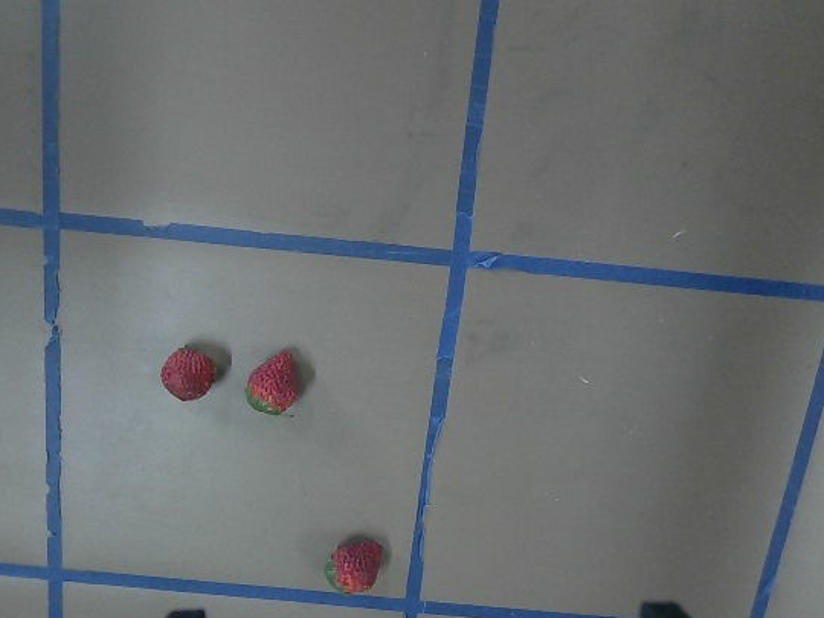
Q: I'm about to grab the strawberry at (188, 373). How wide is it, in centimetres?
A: 2.9 cm
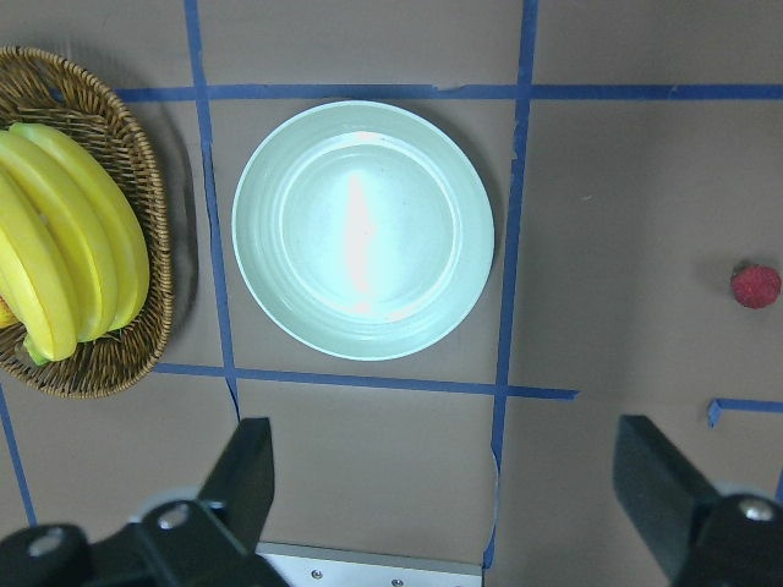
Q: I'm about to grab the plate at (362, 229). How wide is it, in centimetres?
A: 19.6 cm
